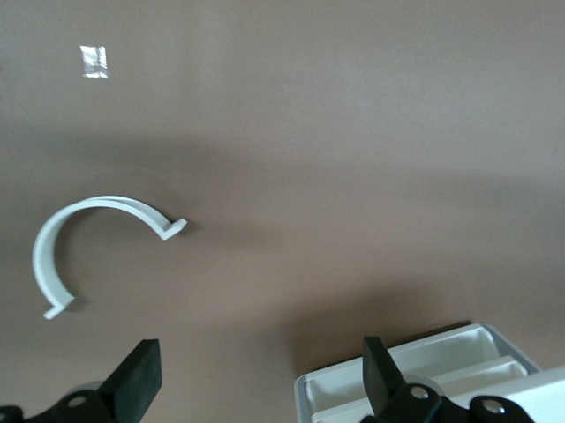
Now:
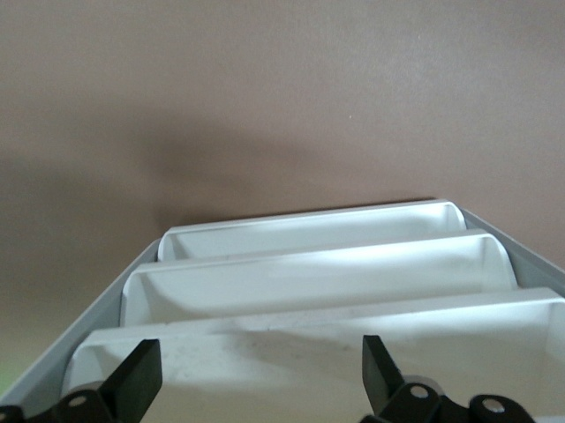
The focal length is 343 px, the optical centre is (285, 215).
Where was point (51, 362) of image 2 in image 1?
out of view
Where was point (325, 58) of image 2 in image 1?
[393, 259]
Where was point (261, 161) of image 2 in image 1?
[359, 321]
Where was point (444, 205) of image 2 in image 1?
[477, 330]
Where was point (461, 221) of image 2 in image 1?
[491, 341]
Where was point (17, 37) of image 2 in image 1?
[206, 282]
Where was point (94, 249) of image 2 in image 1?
[252, 393]
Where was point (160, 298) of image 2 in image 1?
out of view
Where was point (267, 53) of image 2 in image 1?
[358, 263]
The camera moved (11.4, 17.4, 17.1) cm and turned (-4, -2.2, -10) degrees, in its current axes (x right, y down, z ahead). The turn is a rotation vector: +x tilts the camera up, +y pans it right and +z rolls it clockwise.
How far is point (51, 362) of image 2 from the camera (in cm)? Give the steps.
Match in image 1: out of view, so can't triangulate
Estimated depth ≈ 16.7 cm
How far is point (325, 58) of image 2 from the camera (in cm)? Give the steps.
Match in image 1: (393, 259)
Lens distortion: small
With the camera's turn undone = (393, 259) rotated by (4, 2.2, 10) degrees = (399, 255)
Disparity in y = 255 - 58 = 197 px
Pixels from centre = 255 - 215 = 40 px
Depth = (focal length * move down - pixels from centre * move ahead) / disparity = (343 * 17.4 - 40 * 17.1) / 197 = (5968.2 - 684) / 197 = 5284.2 / 197 = 26.8 cm
